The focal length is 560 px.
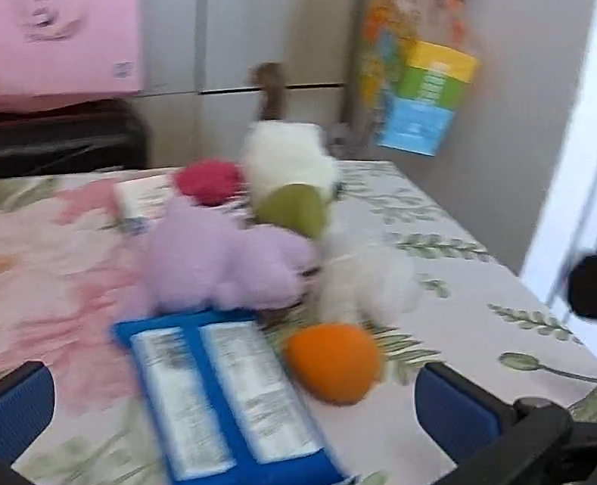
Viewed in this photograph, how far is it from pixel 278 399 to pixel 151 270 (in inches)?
4.12

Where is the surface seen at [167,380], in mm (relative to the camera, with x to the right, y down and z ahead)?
(-61, 66, 259)

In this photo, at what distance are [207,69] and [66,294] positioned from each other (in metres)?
0.874

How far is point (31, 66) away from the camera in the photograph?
81.9cm

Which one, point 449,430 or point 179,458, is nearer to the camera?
point 449,430

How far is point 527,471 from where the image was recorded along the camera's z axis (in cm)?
7.6

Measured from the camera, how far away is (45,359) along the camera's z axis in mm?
282

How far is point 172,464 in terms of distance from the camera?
0.729ft

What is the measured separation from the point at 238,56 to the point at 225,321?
3.055 feet

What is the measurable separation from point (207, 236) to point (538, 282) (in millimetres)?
675

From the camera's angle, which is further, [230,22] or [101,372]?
[230,22]

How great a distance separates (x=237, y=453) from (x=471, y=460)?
0.173 metres

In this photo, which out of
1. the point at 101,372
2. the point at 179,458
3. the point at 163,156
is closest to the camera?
the point at 179,458

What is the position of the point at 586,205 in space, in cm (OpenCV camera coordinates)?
(43.6, -5.3, 77.1)

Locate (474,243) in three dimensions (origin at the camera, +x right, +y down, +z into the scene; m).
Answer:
(0.147, 0.001, 0.458)

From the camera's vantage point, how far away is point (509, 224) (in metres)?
0.825

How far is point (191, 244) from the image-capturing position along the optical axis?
31.5 cm

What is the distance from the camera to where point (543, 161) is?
2.439 feet

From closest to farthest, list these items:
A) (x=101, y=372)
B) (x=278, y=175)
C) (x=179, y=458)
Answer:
1. (x=179, y=458)
2. (x=101, y=372)
3. (x=278, y=175)

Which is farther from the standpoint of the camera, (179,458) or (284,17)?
(284,17)

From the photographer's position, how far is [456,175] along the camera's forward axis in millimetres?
931

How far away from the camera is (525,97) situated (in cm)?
75.6

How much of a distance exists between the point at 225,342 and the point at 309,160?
0.156 meters
